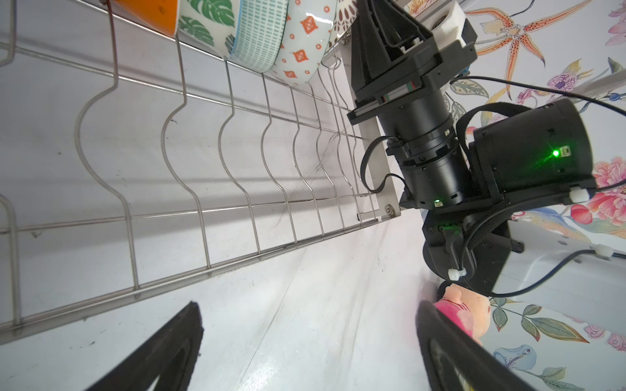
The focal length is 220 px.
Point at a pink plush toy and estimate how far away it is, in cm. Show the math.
Position in the image: (464, 306)
Edge pixels: (445, 289), (488, 325)
Apparent size = √((488 − 445)² + (325 − 289)²) = 56 px
Real size ≈ 11.0 cm
Depth = focal length × real size / apparent size = 220 × 11.0 / 56 = 43.2 cm
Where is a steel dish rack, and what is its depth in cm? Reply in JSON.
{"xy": [166, 180], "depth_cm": 17.3}
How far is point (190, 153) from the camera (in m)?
0.188
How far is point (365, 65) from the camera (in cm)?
19.7
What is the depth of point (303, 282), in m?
0.247
